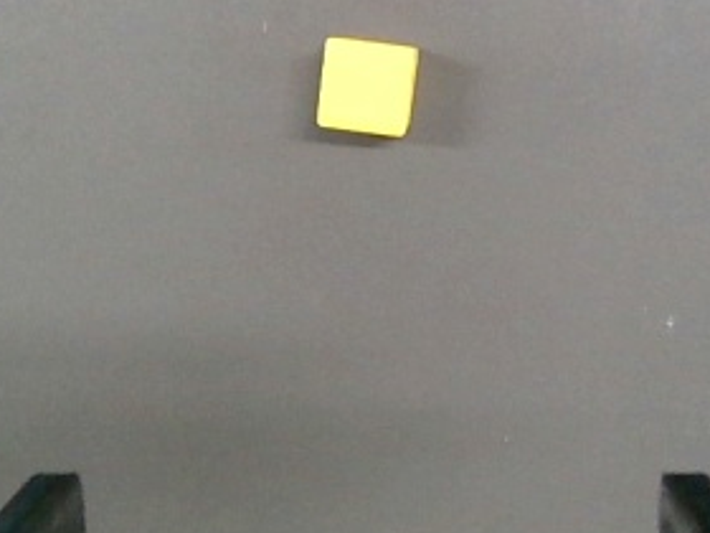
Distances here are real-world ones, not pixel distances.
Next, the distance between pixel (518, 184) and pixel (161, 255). 8.9 inches
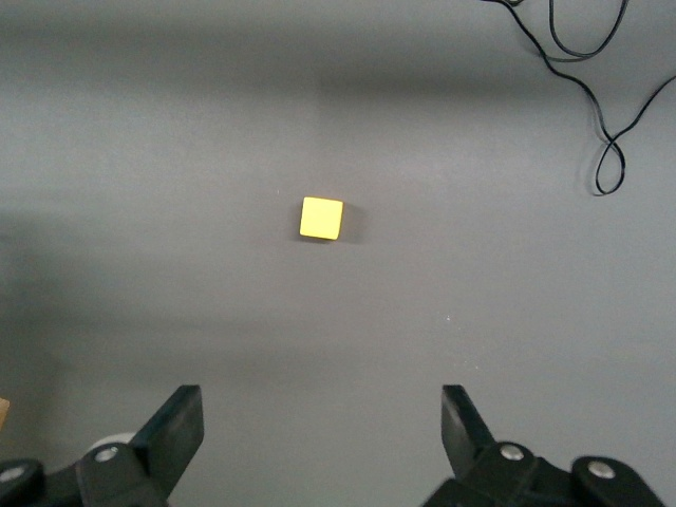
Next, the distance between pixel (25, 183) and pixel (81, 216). 3.7 inches
